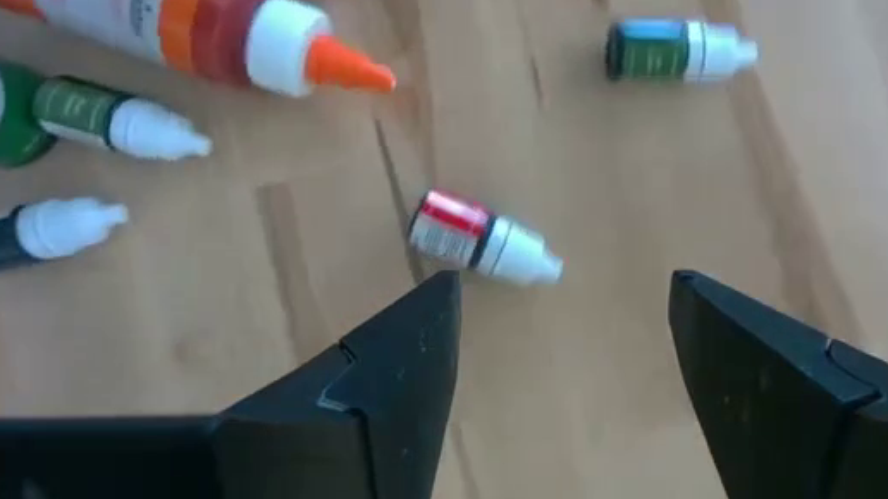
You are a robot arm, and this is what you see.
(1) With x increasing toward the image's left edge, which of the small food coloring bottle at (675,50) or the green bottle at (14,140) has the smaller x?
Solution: the small food coloring bottle
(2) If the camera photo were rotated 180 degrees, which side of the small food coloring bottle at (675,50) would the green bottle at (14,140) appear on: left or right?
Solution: right
